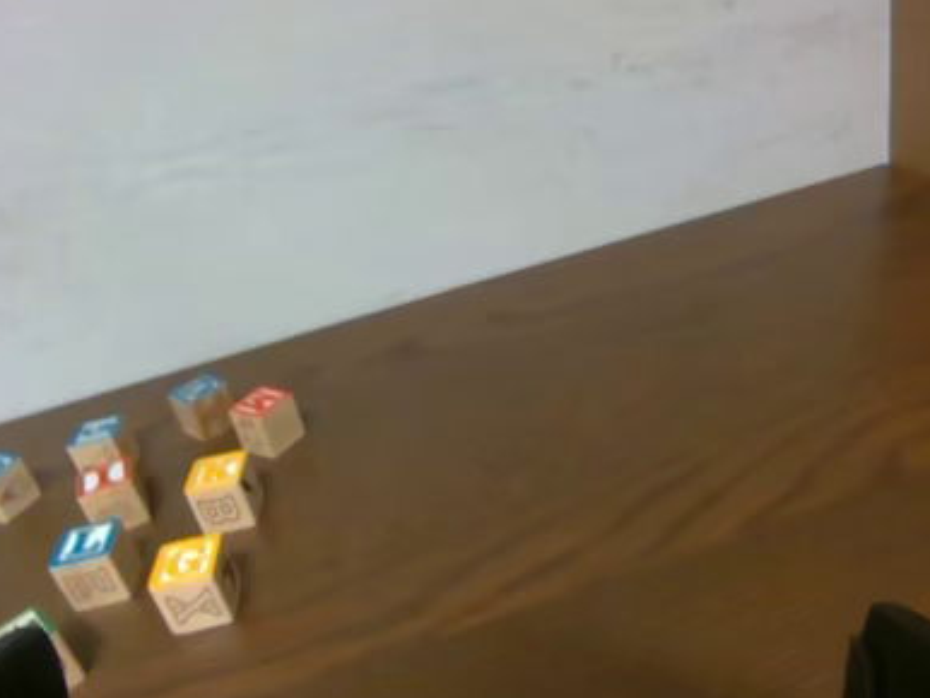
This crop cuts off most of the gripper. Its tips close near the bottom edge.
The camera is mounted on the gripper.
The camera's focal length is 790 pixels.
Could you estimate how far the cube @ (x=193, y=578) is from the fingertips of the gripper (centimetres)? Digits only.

27.3

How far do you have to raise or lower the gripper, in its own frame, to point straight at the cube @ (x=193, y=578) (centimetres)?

14.0 down

